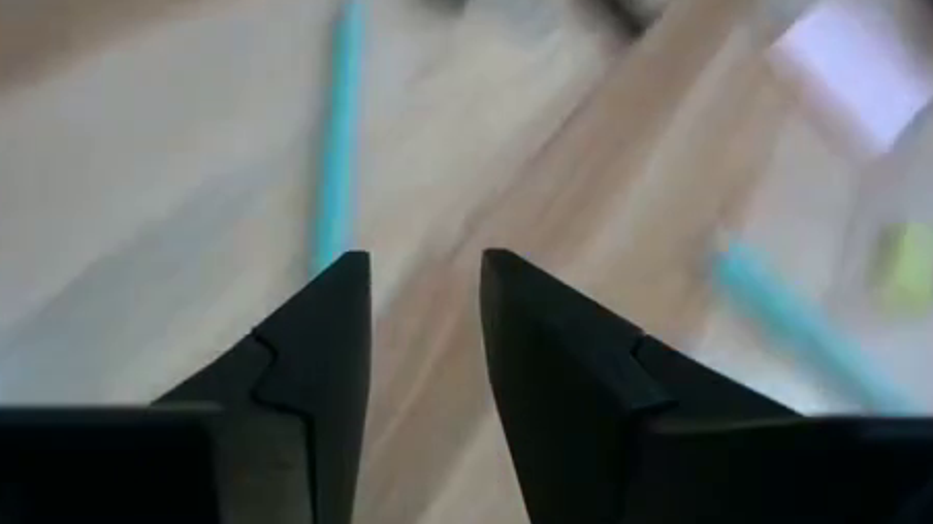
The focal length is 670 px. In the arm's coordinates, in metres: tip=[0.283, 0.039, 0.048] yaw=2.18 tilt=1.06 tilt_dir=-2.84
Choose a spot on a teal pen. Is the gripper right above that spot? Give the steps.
Teal pen: pixel (333, 128)
Spot straight below the gripper: (302, 377)
Gap right in the picture ≈ 0.003 m
Gap up in the picture ≈ 0.069 m
Picture right, in the arm's axes = (cos(yaw), sin(yaw)) = (cos(2.18), sin(2.18)) = (-0.572, 0.820)
Picture up, in the arm's axes = (-sin(yaw), cos(yaw)) = (-0.820, -0.572)
Move = gap right × picture right + gap up × picture up = 0.003 × (-0.572, 0.820) + 0.069 × (-0.820, -0.572) = (-0.058, -0.037) m
Goal = tip + move = (0.283, 0.039) + (-0.058, -0.037) = (0.225, 0.002) m
Distance to move = √((-0.058)² + (-0.037)²) = 0.069 m
Lined up (within 0.02 m)? 0.069 ≥ 0.02, so no
